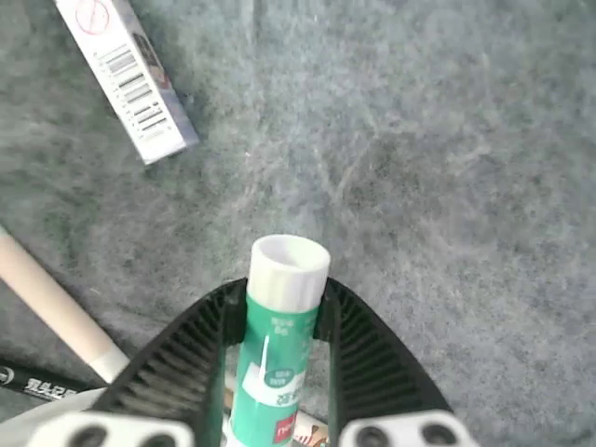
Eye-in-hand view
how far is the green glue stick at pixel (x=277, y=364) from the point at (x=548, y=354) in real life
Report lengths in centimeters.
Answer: 11.7 cm
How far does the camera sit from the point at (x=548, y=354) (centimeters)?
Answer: 16.9 cm
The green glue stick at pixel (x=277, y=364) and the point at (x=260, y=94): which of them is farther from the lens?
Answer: the point at (x=260, y=94)
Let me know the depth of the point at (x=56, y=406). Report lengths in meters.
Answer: 0.166 m
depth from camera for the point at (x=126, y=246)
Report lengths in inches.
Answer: 6.4 in
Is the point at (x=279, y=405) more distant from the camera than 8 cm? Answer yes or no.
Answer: yes
